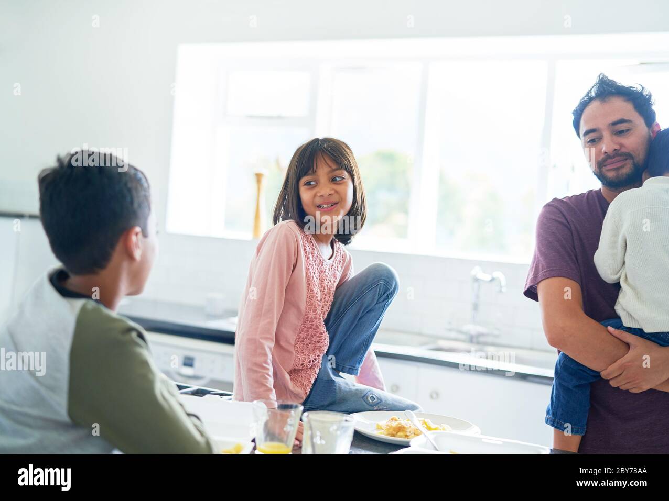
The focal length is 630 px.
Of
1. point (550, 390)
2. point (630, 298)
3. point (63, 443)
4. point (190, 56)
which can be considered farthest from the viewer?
point (190, 56)

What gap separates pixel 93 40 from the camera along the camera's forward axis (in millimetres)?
3767

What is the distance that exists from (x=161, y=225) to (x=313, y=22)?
1.42 meters

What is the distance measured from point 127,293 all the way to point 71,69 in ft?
10.8

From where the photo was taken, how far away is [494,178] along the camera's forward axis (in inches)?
127

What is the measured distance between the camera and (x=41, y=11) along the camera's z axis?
3900 mm

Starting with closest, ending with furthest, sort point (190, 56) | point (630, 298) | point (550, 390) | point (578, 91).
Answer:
point (630, 298)
point (550, 390)
point (578, 91)
point (190, 56)

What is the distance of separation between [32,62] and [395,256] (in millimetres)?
2620

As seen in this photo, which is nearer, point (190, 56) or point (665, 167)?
point (665, 167)

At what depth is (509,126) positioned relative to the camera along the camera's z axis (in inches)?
125

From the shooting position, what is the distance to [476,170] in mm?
3258

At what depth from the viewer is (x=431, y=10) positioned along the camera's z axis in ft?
9.87

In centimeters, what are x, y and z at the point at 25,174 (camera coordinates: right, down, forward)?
(-193, -48, 392)

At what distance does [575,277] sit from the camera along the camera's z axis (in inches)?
57.6

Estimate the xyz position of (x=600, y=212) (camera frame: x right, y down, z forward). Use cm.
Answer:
(68, -10, 159)

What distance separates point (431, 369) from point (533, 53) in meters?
1.68

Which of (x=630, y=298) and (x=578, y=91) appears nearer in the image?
(x=630, y=298)

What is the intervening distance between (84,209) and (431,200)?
2.57 metres

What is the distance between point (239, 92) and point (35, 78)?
130 centimetres

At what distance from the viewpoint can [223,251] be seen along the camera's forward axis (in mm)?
3537

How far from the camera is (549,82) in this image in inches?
119

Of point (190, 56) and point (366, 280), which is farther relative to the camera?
point (190, 56)

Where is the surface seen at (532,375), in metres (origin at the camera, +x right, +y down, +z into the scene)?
(0.71, 0.45, 2.25)
